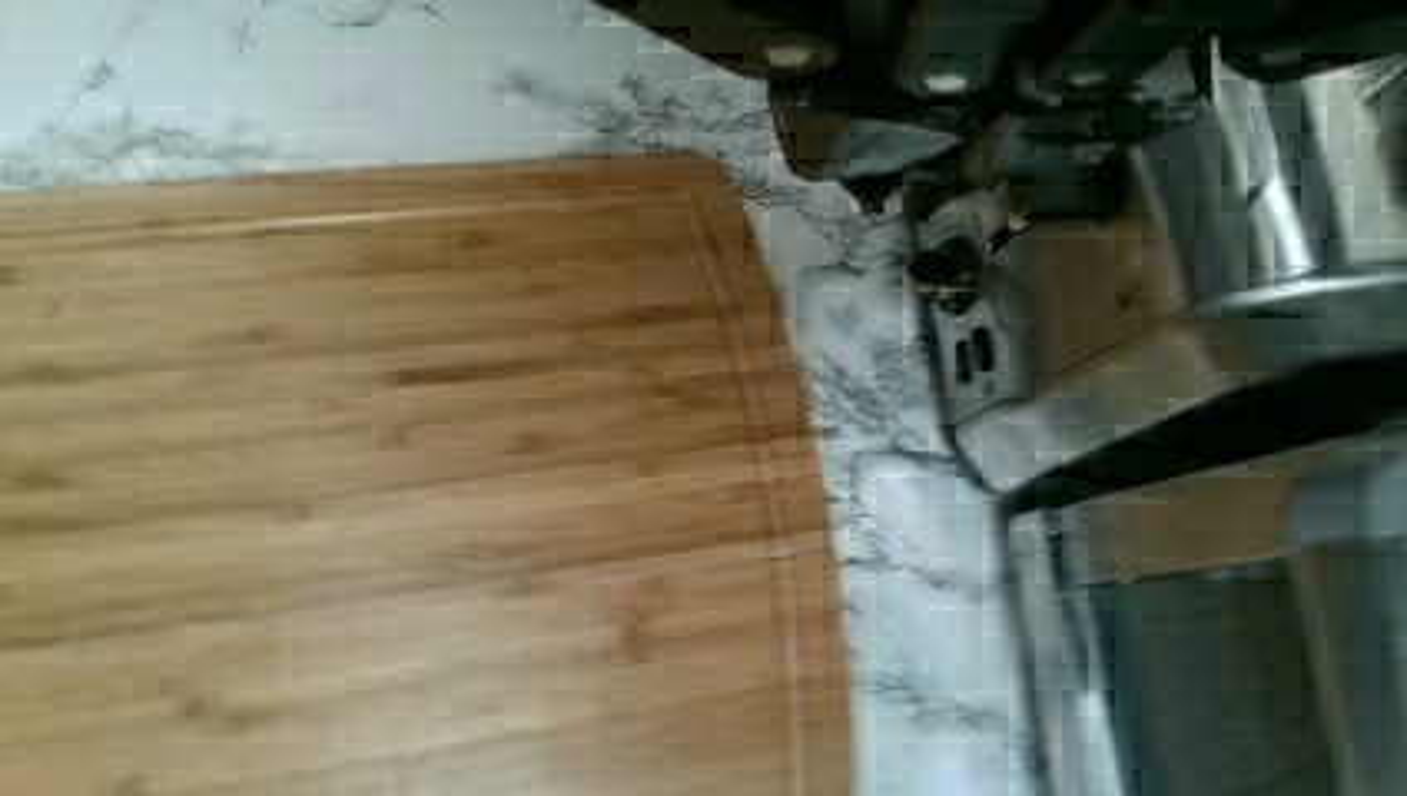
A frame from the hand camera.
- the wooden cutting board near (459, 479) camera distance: 36.3 cm
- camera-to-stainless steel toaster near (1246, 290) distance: 26.5 cm
